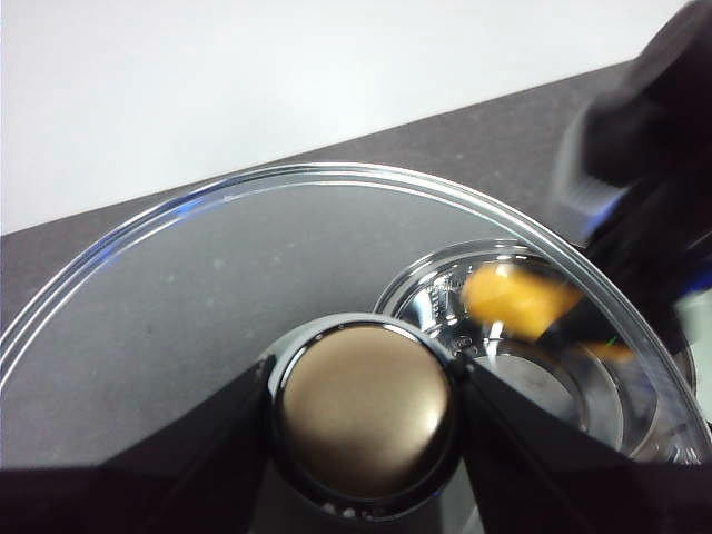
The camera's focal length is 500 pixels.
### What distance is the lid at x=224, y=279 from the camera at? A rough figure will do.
Around 65 cm.

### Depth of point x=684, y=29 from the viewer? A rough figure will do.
20 cm.

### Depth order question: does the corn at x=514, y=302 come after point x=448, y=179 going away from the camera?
no

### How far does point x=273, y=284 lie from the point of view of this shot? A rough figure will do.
Close to 63 cm.

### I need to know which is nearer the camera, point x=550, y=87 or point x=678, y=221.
Point x=678, y=221 is closer to the camera.

